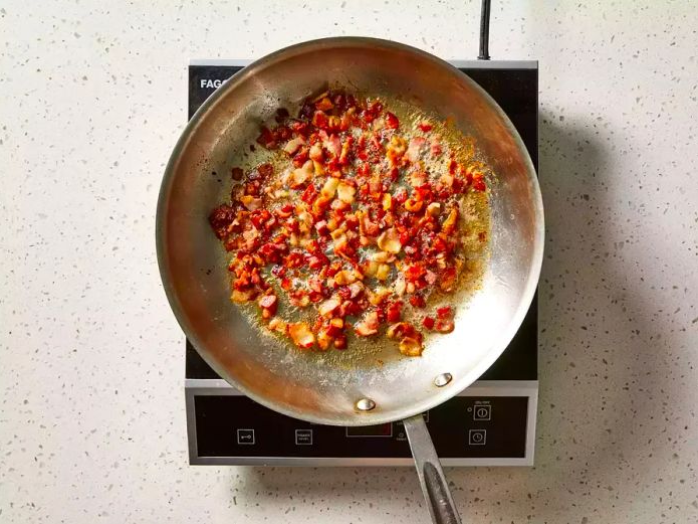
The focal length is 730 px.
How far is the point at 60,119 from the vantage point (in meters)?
0.84

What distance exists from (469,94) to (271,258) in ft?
0.89

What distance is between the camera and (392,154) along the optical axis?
785 millimetres

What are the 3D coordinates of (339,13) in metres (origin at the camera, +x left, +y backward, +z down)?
(0.01, -0.84, -0.29)

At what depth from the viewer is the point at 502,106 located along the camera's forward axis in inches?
30.3

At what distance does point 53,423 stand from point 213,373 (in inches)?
8.7

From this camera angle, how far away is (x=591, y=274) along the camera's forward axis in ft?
2.70

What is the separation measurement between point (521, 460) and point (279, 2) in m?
0.58

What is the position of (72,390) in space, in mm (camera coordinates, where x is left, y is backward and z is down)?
(318, -837, 148)

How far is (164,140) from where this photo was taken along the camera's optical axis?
0.84 metres

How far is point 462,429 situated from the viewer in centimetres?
78

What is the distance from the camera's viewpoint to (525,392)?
30.1 inches

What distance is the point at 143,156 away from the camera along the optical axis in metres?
0.84

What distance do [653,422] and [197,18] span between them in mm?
697

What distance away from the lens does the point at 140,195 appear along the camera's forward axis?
84 centimetres

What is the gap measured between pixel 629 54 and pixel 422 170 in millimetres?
280

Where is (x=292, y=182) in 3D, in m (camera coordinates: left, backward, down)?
(0.06, -0.79, -0.09)

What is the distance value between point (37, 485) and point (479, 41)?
0.71 metres
